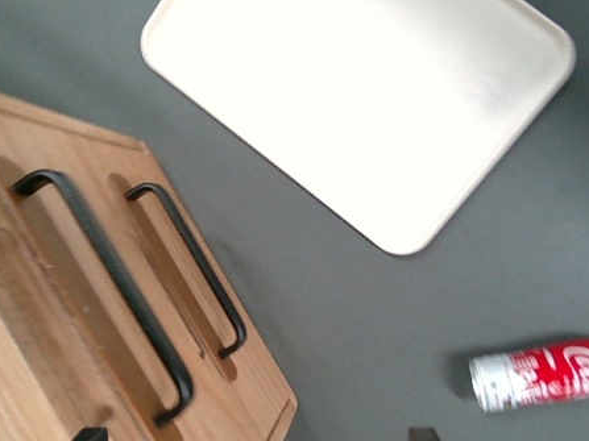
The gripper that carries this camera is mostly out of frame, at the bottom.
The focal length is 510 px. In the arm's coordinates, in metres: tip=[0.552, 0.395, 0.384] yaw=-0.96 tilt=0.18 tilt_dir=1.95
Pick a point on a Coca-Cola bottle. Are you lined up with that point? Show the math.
Coca-Cola bottle: pixel (588, 367)
Going straight down, the gripper lands at: (343, 278)
Gap right in the picture: about 0.234 m
Gap up in the picture: about -0.082 m
Picture right, in the arm's axes = (cos(yaw), sin(yaw)) = (cos(-0.96), sin(-0.96)) = (0.574, -0.819)
Picture up, in the arm's axes = (-sin(yaw), cos(yaw)) = (0.819, 0.574)
Move = gap right * picture right + gap up * picture up = 0.234 * (0.574, -0.819) + (-0.082) * (0.819, 0.574) = (0.067, -0.239) m
Target = tip + move = (0.552, 0.395) + (0.067, -0.239) = (0.619, 0.156) m
Length of the move = sqrt(0.067^2 + (-0.239)^2) = 0.248 m
Lined up (within 0.02 m)? 0.248 >= 0.02, so no
